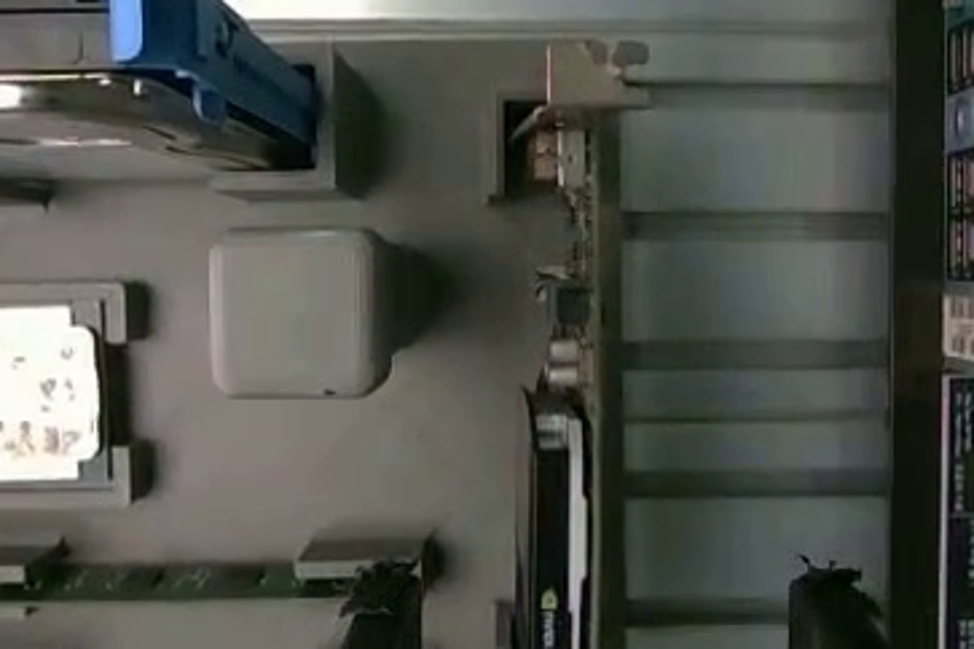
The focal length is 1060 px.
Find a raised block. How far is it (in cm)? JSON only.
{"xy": [301, 309], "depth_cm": 17.6}
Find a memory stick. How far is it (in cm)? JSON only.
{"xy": [148, 575], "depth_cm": 30.4}
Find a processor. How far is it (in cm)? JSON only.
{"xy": [20, 384], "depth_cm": 29.7}
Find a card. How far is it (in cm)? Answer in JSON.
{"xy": [556, 537], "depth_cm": 24.2}
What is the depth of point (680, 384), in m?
0.32
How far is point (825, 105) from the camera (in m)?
0.32
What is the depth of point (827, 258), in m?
0.32
